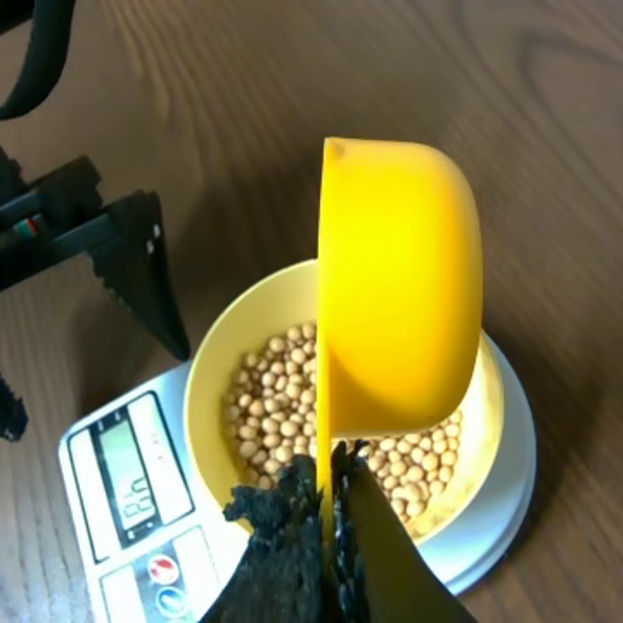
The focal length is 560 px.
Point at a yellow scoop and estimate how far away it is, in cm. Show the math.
Location: (400, 244)
Edge pixels: (317, 318), (480, 322)
Apparent span = sqrt((480 - 317)**2 + (322 - 318)**2) = 163 px
True span ~ 2.8 cm
Depth = focal length * true span / apparent span = 560 * 2.8 / 163 = 9.6 cm
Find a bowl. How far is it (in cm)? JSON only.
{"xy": [276, 303], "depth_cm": 24.0}
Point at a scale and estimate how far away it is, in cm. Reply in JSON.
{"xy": [161, 545], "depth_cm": 25.6}
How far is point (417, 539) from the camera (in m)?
0.187
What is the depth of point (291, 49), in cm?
42.5
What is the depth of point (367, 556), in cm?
6.7
